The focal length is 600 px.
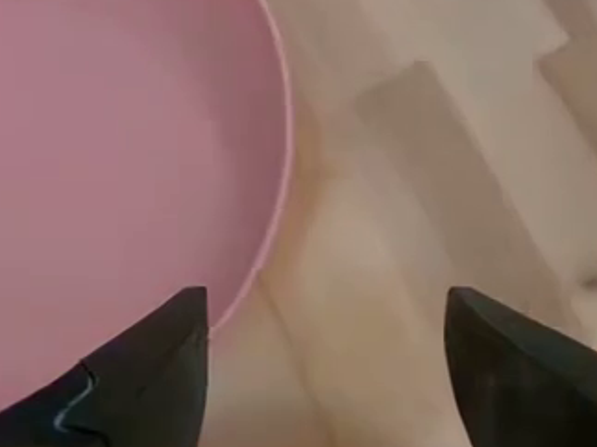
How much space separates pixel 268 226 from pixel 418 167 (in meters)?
0.056

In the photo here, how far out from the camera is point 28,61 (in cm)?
24.4

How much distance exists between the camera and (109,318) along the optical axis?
22.9cm

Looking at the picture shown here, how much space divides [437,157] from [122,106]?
0.122m

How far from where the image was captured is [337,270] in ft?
0.702

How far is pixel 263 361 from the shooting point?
217mm

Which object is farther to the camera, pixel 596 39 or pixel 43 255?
pixel 43 255

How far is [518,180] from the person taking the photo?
20.4 centimetres

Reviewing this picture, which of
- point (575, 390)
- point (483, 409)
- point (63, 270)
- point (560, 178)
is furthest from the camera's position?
point (63, 270)

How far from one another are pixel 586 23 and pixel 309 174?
0.107 m

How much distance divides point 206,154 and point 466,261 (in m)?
0.102

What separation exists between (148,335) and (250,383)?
14.0 centimetres

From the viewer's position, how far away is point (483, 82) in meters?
0.208

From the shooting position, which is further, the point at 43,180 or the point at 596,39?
the point at 43,180

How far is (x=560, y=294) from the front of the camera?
19.9cm

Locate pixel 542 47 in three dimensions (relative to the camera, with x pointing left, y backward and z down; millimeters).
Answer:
(-83, -205, -60)

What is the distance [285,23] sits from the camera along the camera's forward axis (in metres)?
0.224

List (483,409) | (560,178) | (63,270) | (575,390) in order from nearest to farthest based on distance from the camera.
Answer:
(575,390)
(483,409)
(560,178)
(63,270)

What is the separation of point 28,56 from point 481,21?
0.584ft

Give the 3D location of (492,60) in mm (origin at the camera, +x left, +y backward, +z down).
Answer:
(-67, -208, -57)

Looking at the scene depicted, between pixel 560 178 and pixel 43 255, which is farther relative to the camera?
pixel 43 255

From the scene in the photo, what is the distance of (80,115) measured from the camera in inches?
9.36

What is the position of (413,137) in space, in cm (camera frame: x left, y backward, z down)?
(-4.0, -21.2, -3.0)
